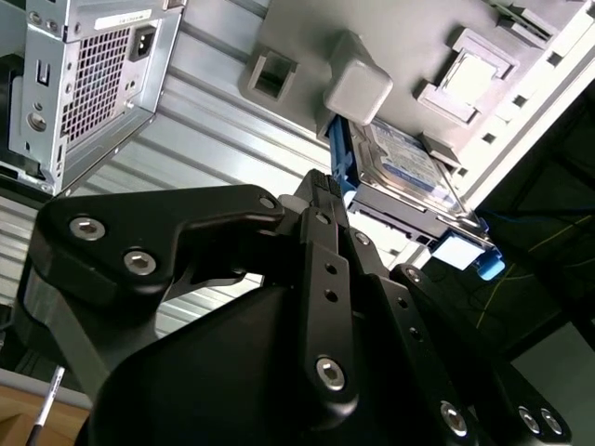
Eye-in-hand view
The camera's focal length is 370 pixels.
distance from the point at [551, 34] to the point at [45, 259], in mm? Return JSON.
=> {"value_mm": 347}
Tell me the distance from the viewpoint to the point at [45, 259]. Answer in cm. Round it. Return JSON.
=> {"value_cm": 7}
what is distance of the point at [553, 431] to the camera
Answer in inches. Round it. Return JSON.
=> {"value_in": 3}
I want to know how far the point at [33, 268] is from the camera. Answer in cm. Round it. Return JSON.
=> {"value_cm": 7}
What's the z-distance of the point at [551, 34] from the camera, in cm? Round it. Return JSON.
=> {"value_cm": 27}
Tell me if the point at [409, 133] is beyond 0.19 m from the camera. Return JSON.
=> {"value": true}
